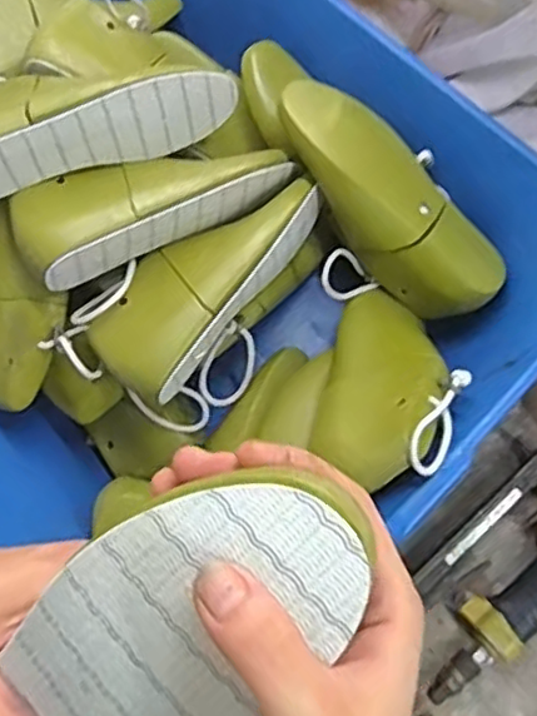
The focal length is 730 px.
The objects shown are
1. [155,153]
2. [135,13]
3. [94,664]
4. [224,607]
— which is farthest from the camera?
[135,13]

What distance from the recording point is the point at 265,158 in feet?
1.973

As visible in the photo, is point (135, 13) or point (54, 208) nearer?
point (54, 208)

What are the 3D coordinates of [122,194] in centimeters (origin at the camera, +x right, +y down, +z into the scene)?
(-11.7, -13.0, 56.7)

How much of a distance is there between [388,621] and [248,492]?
65 millimetres

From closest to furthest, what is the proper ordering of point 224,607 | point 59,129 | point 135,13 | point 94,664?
point 224,607 < point 94,664 < point 59,129 < point 135,13

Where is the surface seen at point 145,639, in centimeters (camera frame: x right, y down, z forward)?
(-4.2, 9.4, 26.2)

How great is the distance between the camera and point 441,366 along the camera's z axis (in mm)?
574

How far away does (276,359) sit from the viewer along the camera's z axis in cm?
67.8

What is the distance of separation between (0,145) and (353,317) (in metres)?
0.329

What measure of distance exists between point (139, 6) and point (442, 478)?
19.56 inches

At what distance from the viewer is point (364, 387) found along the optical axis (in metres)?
0.586

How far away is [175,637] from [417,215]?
0.432m

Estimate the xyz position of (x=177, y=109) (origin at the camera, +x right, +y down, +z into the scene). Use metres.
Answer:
(-0.074, -0.201, 0.569)

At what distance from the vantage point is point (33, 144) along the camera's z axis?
0.538 metres

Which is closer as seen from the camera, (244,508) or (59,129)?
(244,508)

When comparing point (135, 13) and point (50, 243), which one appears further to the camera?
point (135, 13)

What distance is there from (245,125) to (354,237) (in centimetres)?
16.3

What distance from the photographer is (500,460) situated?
2.307ft

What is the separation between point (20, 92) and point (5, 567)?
1.269ft

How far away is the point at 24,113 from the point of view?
526 millimetres

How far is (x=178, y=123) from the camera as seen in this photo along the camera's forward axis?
1.906 feet

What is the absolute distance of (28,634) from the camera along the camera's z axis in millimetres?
284
